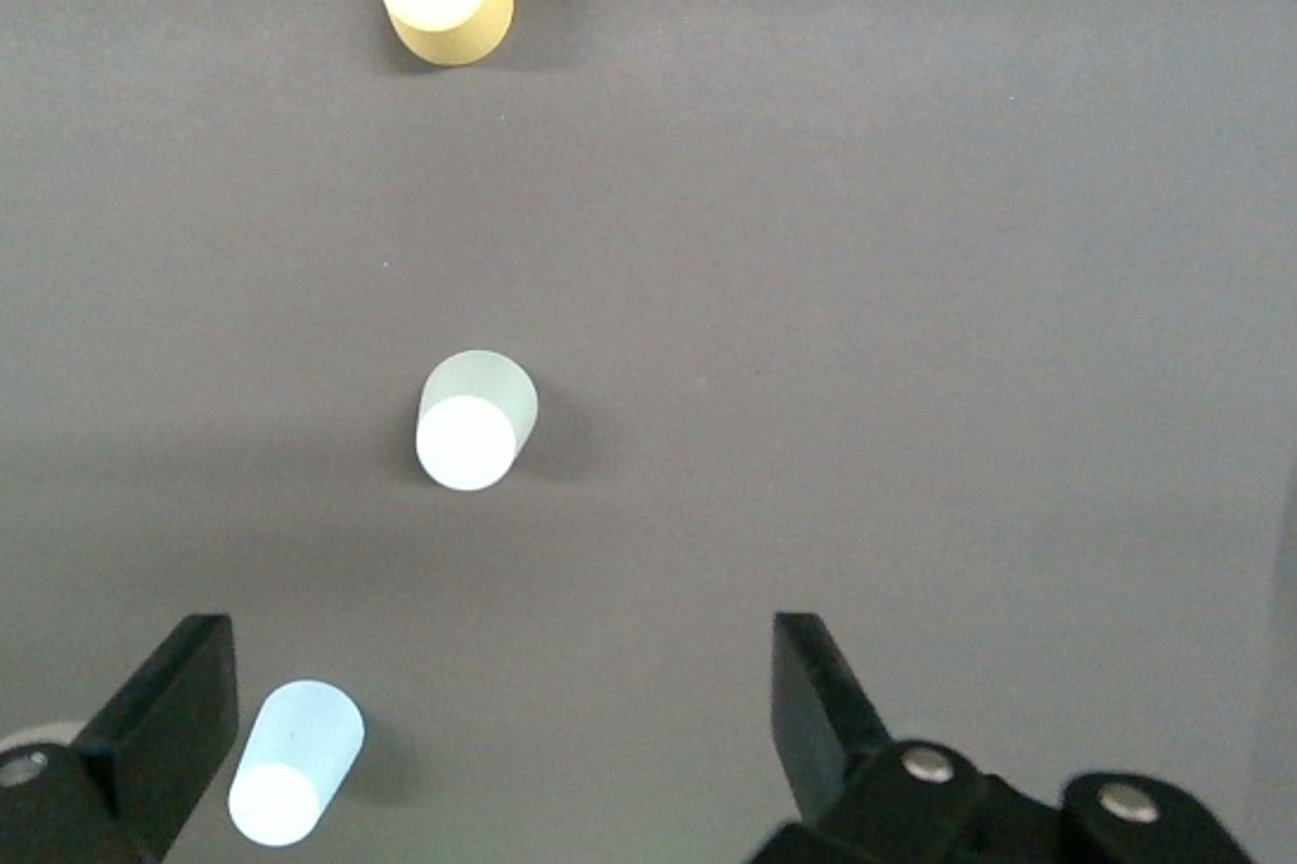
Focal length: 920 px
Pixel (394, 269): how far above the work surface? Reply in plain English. Measured up from the work surface, pixel (394, 269) is at 0.0 cm.
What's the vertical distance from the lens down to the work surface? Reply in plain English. The lens's height over the work surface is 58.0 cm.
